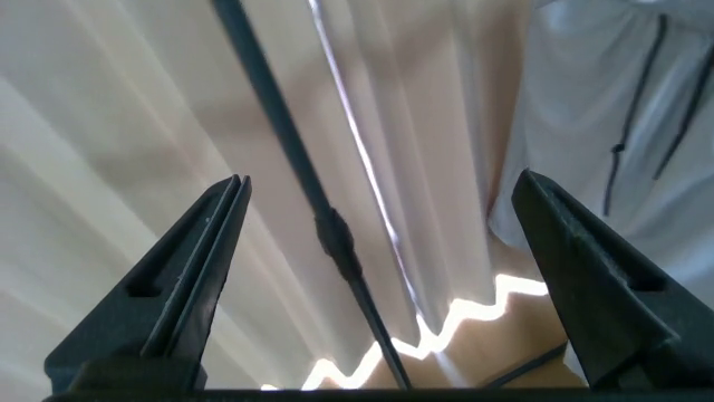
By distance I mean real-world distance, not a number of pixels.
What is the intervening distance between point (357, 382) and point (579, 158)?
0.838 meters

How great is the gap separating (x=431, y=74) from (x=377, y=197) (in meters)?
0.224

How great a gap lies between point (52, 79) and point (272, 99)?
1.074ft

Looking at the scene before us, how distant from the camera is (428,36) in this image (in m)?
0.496

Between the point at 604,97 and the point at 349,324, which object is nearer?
the point at 604,97

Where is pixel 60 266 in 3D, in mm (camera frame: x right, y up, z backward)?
(-459, -103, -558)

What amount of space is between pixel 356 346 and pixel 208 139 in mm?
662

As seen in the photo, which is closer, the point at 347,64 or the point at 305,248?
the point at 347,64

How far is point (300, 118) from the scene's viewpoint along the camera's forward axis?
1.732ft

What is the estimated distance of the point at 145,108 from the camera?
0.461 metres

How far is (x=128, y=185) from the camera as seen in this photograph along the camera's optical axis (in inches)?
20.31

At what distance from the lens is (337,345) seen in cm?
88.8

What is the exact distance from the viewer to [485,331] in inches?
39.62

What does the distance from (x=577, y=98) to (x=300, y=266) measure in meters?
0.526

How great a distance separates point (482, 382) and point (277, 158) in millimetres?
805

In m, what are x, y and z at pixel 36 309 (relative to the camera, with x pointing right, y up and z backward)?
(-0.526, -0.181, -0.590)

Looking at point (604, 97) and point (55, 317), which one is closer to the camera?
point (604, 97)

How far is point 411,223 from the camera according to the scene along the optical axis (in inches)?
27.87

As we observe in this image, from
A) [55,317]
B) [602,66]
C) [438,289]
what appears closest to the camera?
[602,66]

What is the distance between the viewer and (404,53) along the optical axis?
0.504m

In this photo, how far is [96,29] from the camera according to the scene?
1.303 ft

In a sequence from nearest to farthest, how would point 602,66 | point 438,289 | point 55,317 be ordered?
1. point 602,66
2. point 55,317
3. point 438,289

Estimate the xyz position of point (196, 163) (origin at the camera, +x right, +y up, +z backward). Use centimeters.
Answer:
(-22.7, 5.4, -52.1)
